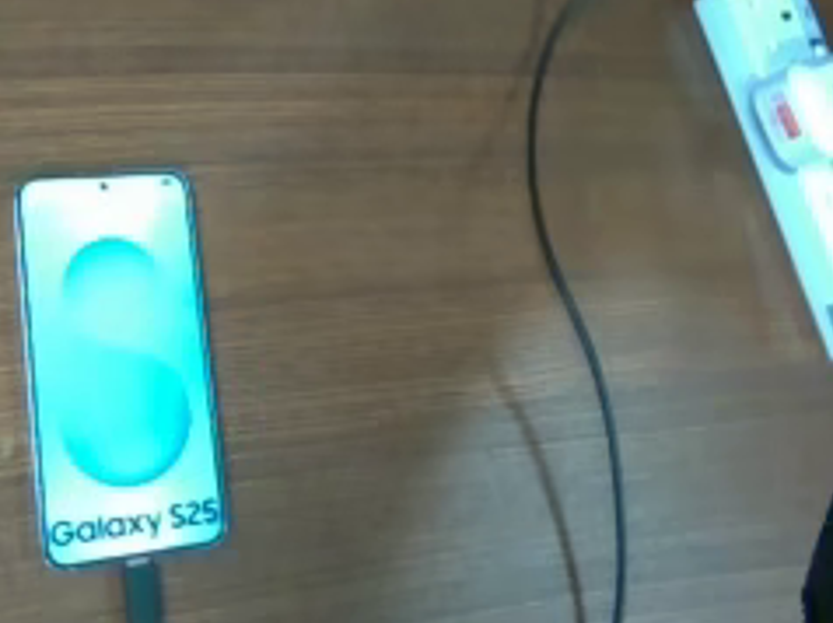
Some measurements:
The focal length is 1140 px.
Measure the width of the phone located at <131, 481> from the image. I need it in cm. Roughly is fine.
Around 7 cm across.
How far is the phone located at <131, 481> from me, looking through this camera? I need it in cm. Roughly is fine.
About 43 cm.
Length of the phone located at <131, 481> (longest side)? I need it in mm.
144 mm, roughly.
